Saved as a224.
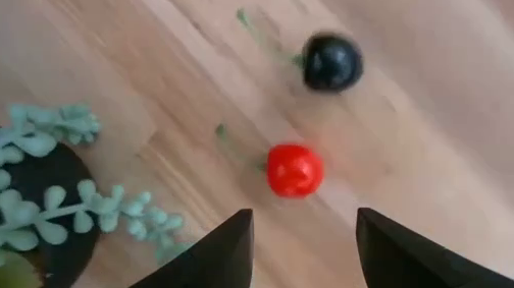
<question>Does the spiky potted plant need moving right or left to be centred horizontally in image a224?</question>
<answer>right</answer>
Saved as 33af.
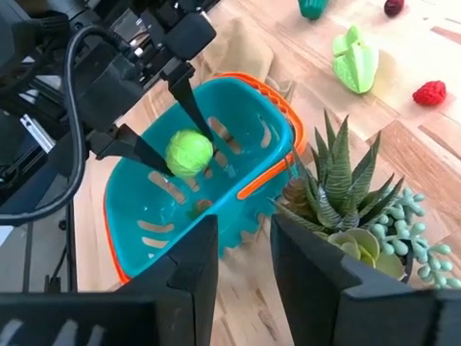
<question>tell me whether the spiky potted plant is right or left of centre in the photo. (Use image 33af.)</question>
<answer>right</answer>
